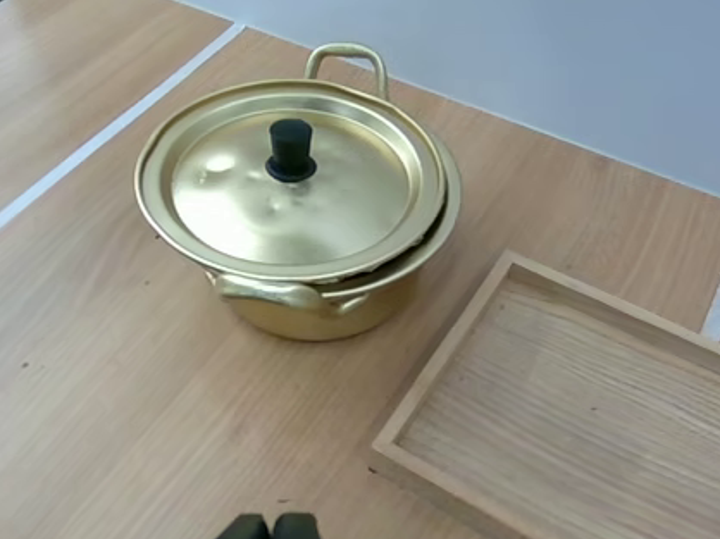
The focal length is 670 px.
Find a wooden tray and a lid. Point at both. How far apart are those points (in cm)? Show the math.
Wooden tray: pixel (626, 450), depth ≈ 35.1 cm
Lid: pixel (307, 181), depth ≈ 36.4 cm
Gap across the image ≈ 22.3 cm
Depth gap = 36.4 - 35.1 = 1.3 cm
Distance = sqrt(gap across the image^2 + depth gap^2) = sqrt(22.3^2 + 1.3^2) = 22.3 cm
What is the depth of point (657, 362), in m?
0.381
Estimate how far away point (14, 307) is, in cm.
41.8
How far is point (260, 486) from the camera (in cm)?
35.1
